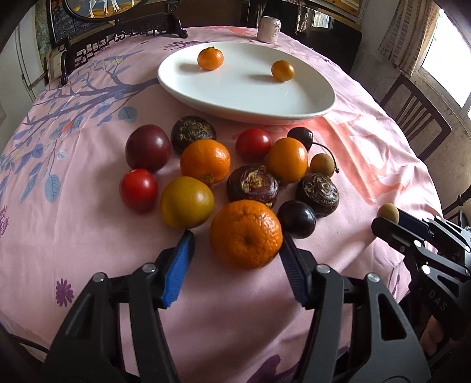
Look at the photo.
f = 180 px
Toward the white plate at pixel x=243, y=91, the large orange at pixel x=288, y=158 needs a camera-frame move of 3.2 cm left, 10.5 cm up and 7.9 cm forward.
versus the small orange at pixel x=246, y=237, the white plate at pixel x=243, y=91 in camera depth: farther
Vertical direction in the photo, the small orange at pixel x=246, y=237 to the large orange at pixel x=288, y=158: up.
